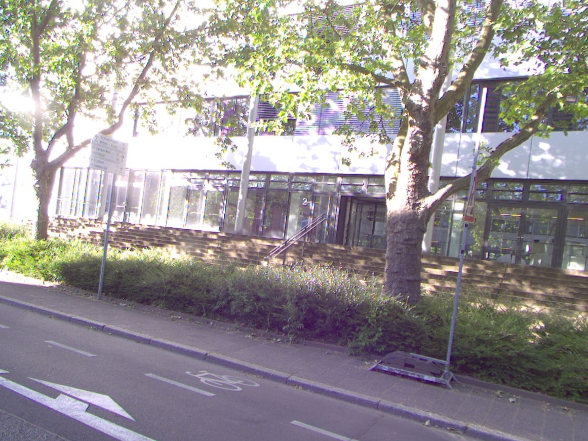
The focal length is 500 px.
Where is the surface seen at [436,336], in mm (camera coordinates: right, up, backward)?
(2250, -1794, -8083)

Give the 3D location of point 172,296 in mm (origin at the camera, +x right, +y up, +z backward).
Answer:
(-2567, -1537, -10275)

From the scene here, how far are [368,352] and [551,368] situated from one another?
2.59m

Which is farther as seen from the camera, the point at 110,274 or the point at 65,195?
the point at 65,195

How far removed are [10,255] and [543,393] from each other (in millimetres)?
12528

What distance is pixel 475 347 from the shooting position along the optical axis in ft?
25.2

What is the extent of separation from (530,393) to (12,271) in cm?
1231

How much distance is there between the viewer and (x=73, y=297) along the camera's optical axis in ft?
35.2

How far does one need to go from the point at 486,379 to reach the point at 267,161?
18.4 meters

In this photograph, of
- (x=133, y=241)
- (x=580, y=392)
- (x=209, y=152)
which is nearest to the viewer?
(x=580, y=392)

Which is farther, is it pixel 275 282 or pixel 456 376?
pixel 275 282

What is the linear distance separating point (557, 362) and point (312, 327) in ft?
12.7

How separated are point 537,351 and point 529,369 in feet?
2.08

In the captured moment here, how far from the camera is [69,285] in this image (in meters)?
11.9

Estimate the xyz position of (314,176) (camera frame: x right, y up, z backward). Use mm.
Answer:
(903, 1962, -23727)

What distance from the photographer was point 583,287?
14.2m

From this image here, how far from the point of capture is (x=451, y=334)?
7.94 meters

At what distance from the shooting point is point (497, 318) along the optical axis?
8.75 metres

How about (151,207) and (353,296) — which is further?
(151,207)

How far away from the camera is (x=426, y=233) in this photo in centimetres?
914

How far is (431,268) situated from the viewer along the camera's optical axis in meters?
15.9

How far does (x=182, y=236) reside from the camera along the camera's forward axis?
20555 millimetres

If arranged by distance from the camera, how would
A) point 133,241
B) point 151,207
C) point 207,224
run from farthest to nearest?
1. point 151,207
2. point 207,224
3. point 133,241
